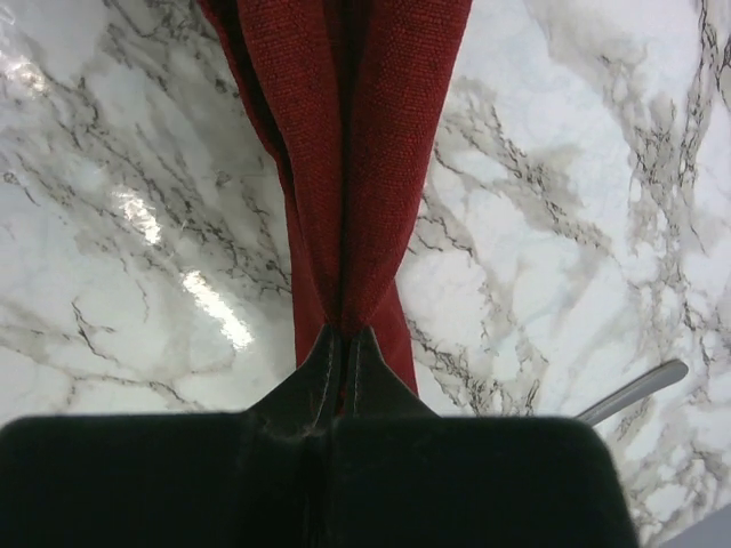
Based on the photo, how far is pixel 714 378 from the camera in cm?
32.5

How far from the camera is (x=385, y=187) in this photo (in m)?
0.122

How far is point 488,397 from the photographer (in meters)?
0.267

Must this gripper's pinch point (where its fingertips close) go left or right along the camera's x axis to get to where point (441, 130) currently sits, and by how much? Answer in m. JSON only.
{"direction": "right", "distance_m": 0.037}

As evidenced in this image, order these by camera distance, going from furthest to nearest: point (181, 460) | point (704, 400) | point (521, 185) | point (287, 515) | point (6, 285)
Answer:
point (704, 400), point (521, 185), point (6, 285), point (287, 515), point (181, 460)

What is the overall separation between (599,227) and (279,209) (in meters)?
0.165

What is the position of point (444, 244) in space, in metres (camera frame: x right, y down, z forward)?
(0.036, -0.015, 0.213)

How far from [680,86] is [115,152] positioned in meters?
0.248

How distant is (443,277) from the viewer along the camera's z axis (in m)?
0.221

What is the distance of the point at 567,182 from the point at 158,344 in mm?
204

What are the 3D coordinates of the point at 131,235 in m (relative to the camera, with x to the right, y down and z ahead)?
(-0.092, -0.016, 0.173)

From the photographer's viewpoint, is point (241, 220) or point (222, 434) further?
point (241, 220)

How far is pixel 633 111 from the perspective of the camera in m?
0.209

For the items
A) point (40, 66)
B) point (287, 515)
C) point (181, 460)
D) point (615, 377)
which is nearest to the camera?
point (181, 460)

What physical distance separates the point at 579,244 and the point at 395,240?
0.150 meters

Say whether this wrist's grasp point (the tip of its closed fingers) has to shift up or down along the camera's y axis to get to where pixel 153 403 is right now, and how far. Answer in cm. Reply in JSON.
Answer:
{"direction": "down", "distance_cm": 4.0}

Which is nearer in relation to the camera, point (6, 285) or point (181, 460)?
point (181, 460)

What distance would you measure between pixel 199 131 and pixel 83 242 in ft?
0.202

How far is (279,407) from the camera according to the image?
8.2 centimetres

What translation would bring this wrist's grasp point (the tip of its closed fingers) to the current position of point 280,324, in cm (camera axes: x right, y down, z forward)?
(-3.5, 0.3, 5.8)

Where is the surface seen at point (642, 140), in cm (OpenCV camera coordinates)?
(13.4, -6.6, 21.8)

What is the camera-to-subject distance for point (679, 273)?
266mm

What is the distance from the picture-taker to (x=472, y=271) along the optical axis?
0.224 meters

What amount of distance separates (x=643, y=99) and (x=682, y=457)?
0.306 meters

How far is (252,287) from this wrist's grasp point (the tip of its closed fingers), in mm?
66

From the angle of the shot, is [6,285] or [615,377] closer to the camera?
[6,285]

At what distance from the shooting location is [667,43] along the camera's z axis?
199 mm
